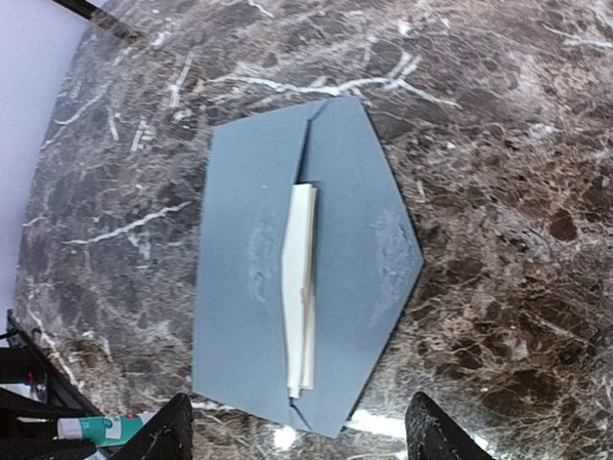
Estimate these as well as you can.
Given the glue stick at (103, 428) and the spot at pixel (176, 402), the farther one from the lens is the glue stick at (103, 428).
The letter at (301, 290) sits 21.2 centimeters from the camera.
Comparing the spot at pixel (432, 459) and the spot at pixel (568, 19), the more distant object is the spot at pixel (568, 19).
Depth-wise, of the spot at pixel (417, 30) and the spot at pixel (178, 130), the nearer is the spot at pixel (417, 30).
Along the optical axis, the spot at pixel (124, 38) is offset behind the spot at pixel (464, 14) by 25.5 centimeters.
